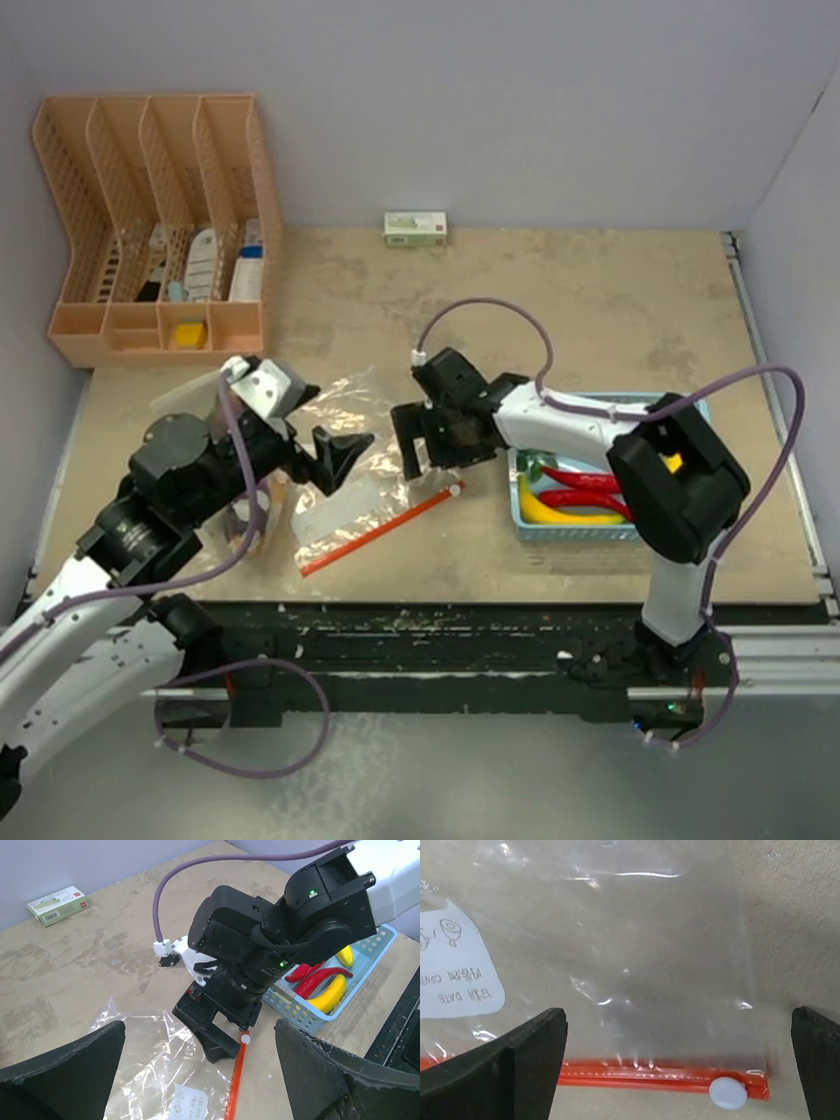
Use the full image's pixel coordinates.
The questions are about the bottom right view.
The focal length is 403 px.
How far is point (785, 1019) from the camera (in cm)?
15.4
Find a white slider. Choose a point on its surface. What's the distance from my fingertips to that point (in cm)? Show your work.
Where the fingertips would meet: at (678, 1015), depth ≈ 15.0 cm
White slider: at (727, 1091), depth ≈ 16.7 cm
Ahead = object depth - fingertip depth = 16.7 - 15.0 = 1.7 cm
Right of the fingertips ≈ 2.1 cm
Down from the fingertips ≈ 3.4 cm
Distance = sqrt(ahead^2 + right^2 + down^2) = sqrt(1.7^2 + 2.1^2 + 3.4^2) = 4.3 cm
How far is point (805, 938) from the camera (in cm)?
13.7
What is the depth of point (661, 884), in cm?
13.9
